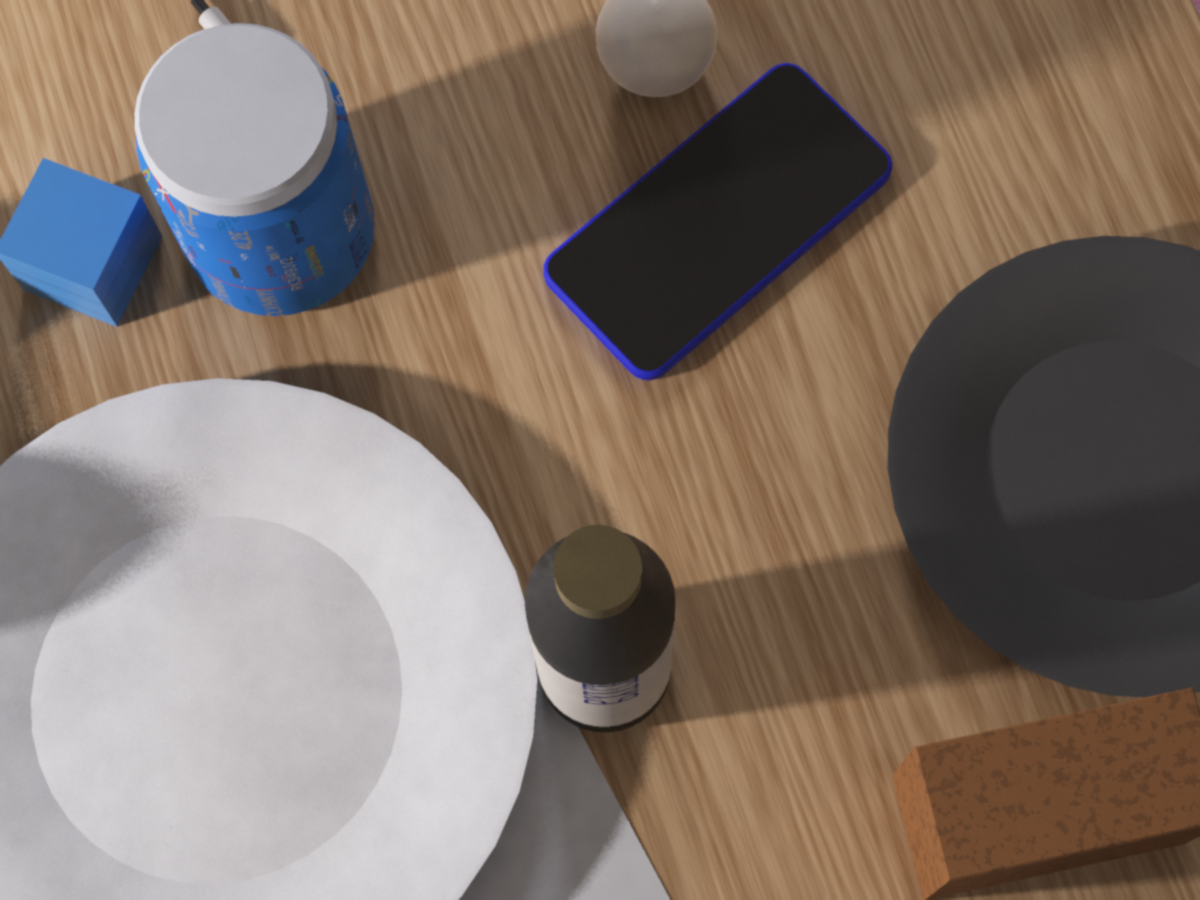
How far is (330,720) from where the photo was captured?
3.013 feet

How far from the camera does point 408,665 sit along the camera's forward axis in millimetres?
923

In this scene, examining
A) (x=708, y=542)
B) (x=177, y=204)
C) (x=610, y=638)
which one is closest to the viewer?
(x=610, y=638)

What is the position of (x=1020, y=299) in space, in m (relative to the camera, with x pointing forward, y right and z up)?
(0.957, 0.179, 0.064)

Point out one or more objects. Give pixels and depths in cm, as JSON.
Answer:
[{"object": "ball", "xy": [656, 44], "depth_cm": 95.5}, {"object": "cube", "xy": [79, 242], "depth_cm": 93.6}]

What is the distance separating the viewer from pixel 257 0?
1.018 meters

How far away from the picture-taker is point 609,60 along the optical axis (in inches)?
38.17

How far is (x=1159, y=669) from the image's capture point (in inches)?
35.76

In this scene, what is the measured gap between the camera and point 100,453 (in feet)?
3.089

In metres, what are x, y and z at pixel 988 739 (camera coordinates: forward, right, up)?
(0.840, 0.145, -0.108)

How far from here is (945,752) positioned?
839 millimetres

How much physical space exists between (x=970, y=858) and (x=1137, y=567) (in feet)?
0.555

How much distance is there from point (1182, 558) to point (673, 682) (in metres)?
0.218

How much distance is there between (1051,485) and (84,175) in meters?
0.427

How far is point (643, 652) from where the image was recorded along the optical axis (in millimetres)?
801

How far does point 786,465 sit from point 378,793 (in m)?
0.219

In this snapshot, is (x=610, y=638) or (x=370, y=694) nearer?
(x=610, y=638)

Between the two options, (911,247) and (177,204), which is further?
(911,247)
